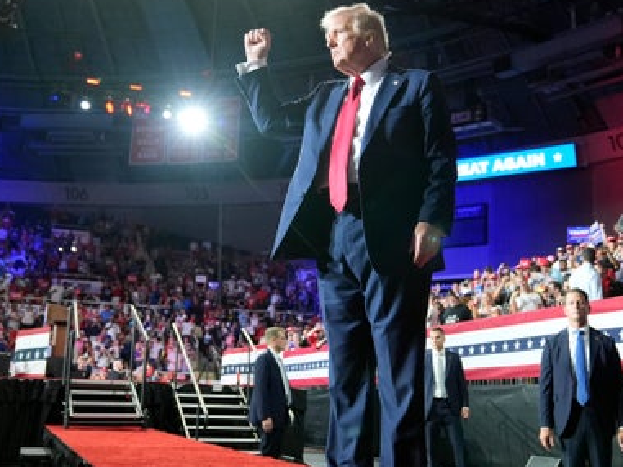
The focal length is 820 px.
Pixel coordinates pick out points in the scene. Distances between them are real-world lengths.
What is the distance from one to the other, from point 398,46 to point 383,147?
23.7 meters

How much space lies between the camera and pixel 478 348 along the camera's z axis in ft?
33.8

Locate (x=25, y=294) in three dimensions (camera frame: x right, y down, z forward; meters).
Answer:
(-8.44, 1.79, 24.40)

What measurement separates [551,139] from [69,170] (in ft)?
64.9

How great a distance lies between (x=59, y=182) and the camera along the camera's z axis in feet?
108

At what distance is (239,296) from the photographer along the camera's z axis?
26428mm

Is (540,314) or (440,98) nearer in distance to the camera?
(440,98)

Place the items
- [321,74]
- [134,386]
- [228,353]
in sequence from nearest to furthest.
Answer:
[134,386], [228,353], [321,74]

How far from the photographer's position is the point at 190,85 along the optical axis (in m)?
29.9

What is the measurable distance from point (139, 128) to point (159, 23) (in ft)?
12.7

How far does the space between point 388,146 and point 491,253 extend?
22678 millimetres

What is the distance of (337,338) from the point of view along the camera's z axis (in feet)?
9.23

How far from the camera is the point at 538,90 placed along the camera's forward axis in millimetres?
21758

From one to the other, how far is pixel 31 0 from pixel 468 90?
16.6 meters

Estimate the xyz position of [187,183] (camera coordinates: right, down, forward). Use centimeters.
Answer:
(-493, -200, 3242)

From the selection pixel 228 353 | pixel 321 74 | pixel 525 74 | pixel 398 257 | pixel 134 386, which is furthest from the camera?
pixel 321 74

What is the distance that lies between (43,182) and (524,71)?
20030 millimetres

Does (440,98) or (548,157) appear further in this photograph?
(548,157)

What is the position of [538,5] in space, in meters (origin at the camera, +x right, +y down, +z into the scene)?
(6.08, -6.10, 21.36)

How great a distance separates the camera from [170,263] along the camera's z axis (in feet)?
96.8

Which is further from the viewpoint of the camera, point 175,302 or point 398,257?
point 175,302

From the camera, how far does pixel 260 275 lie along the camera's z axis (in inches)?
1127

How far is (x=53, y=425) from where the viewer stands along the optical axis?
12388 mm
